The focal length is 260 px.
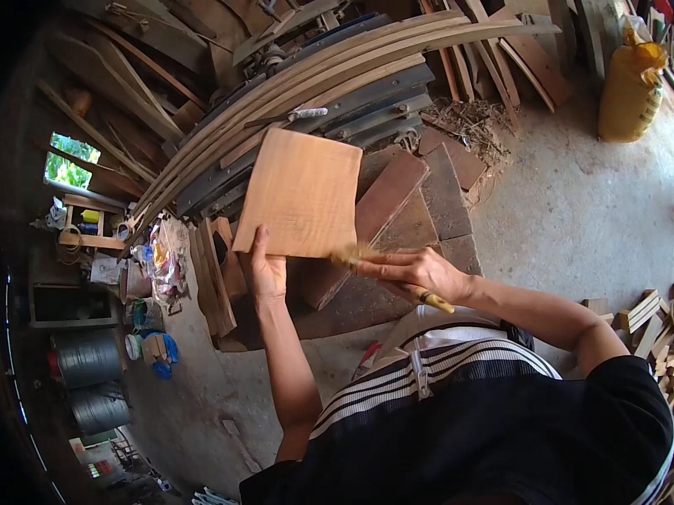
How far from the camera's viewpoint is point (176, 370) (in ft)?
6.85

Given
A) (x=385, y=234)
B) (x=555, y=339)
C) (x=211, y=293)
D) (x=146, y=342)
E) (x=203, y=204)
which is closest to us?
(x=555, y=339)

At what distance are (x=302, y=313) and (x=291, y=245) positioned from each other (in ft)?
0.71

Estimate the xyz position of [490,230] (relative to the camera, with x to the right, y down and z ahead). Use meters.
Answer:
(0.765, -0.113, 1.134)

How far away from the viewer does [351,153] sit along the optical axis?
0.41 meters

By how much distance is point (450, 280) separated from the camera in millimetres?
330

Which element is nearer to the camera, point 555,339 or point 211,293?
point 555,339

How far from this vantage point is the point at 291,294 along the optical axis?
1.869 feet

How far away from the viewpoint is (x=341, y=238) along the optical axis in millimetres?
449

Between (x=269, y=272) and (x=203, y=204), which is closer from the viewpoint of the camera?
(x=269, y=272)

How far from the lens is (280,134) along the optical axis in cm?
35.4

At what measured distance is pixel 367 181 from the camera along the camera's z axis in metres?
0.53

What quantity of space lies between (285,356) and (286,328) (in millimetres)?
48

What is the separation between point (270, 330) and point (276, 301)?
0.04m

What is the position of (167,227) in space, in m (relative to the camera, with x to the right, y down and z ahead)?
(-1.772, -0.260, 2.275)

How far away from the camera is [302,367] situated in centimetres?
37.6

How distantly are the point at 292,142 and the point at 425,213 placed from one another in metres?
0.28

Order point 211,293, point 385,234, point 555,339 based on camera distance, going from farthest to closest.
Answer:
point 211,293, point 385,234, point 555,339

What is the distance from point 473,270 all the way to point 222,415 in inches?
94.15

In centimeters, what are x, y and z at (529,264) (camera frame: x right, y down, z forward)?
(96.5, 5.8, 104.1)

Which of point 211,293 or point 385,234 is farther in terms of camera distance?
point 211,293

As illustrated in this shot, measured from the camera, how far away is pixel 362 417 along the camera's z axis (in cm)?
18.7

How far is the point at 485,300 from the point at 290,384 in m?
0.30
